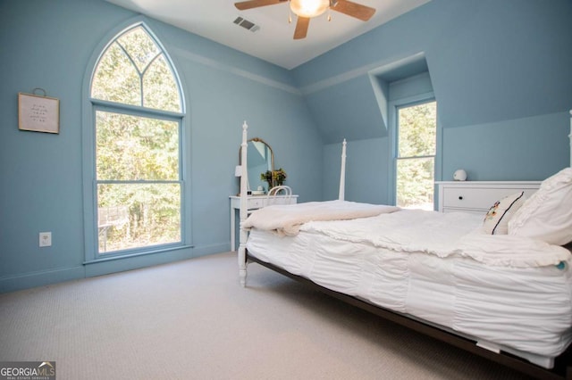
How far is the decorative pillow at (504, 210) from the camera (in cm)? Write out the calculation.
Edges: (519, 191), (496, 234)
Real span ≈ 26.9 cm
Span in pixels = √((519 - 496)² + (234 - 191)²) = 49 px
Focal length ≈ 270 px
Depth = focal length × real span / span in pixels = 270 × 26.9 / 49 = 148.2 cm
